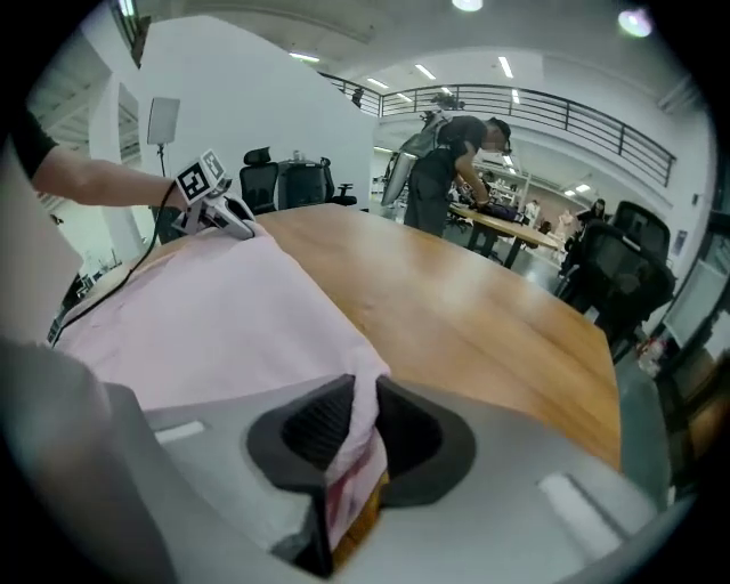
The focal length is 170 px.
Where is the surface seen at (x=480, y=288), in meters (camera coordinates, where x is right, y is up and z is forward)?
(0.192, 0.007, 0.255)

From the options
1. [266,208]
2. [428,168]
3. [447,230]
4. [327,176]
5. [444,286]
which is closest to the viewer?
[444,286]

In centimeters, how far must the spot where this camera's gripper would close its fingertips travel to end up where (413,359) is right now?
6.9

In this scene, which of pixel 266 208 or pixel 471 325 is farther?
pixel 266 208

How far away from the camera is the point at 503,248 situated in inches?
112.54

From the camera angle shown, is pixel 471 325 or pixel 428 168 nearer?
pixel 471 325

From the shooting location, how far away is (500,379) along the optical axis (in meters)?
0.133

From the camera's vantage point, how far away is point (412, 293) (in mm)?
229

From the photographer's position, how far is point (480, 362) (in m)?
0.149

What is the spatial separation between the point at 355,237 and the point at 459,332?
0.968ft

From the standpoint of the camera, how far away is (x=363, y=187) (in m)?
3.551

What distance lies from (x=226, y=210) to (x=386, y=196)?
1.162m

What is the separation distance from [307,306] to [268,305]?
0.044m

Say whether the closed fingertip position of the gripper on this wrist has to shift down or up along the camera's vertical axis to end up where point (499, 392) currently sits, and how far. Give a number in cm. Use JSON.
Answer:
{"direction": "down", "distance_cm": 4.1}

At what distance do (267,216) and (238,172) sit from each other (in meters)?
2.374

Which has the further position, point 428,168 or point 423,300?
point 428,168

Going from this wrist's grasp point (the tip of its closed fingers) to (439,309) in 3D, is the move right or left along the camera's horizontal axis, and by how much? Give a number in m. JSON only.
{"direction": "right", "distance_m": 0.101}

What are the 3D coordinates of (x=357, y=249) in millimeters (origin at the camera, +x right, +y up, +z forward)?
(-16, 84, 331)

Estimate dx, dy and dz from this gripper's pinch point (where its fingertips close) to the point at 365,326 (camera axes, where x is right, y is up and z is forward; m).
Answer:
(0.007, 0.016, 0.073)

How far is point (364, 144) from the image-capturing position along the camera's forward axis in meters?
3.029

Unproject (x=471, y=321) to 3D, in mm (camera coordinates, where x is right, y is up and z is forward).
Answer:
(133, -36, 194)

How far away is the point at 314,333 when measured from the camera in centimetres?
14.7

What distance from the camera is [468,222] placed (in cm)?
388.5

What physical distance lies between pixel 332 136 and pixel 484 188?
2967 mm

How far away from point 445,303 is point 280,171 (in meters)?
2.556

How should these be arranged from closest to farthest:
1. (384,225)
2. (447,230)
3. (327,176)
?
(384,225)
(327,176)
(447,230)

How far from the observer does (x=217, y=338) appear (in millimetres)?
151
